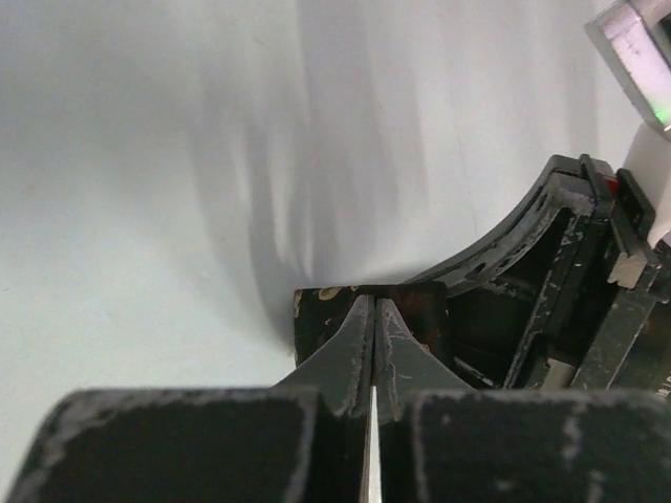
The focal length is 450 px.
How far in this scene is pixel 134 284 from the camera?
16.0 centimetres

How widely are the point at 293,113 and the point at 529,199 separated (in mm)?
106

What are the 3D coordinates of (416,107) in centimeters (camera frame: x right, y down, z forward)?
(4.6, -8.1, 25.1)

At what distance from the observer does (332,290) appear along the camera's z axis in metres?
0.182

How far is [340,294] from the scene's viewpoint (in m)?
0.174

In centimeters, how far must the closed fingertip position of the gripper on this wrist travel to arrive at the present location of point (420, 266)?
11.3

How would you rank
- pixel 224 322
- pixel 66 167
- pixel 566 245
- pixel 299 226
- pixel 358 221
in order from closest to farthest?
pixel 566 245, pixel 66 167, pixel 224 322, pixel 299 226, pixel 358 221

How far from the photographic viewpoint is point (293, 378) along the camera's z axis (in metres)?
0.083

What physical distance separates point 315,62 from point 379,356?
0.510ft

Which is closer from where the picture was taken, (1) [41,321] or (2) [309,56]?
(1) [41,321]

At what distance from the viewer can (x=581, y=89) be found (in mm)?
405

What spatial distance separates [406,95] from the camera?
0.245 metres

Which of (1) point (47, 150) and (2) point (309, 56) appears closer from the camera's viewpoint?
(1) point (47, 150)

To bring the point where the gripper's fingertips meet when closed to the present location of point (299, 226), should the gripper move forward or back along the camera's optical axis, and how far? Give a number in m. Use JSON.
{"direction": "forward", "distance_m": 0.053}

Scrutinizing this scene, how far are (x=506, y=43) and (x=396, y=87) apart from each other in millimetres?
133

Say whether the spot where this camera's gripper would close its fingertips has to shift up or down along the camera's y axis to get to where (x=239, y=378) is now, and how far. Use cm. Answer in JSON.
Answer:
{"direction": "down", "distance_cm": 3.3}

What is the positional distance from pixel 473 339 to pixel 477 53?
21.0 cm

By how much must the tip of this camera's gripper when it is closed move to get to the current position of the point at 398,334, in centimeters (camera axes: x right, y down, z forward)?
(0.2, 0.2, -4.4)

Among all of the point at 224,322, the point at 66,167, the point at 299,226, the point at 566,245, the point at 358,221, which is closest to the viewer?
the point at 566,245

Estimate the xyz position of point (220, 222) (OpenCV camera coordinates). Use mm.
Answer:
(-43, -11, 179)

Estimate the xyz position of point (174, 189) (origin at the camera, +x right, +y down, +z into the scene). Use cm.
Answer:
(-5.7, -2.2, 16.7)

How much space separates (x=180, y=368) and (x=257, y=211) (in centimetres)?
6.7

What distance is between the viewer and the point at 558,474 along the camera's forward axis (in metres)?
0.029

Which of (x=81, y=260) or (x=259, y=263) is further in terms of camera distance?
(x=259, y=263)

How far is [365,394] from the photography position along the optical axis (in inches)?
2.81

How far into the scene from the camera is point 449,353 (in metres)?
0.157

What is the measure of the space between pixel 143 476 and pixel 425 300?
0.134 meters
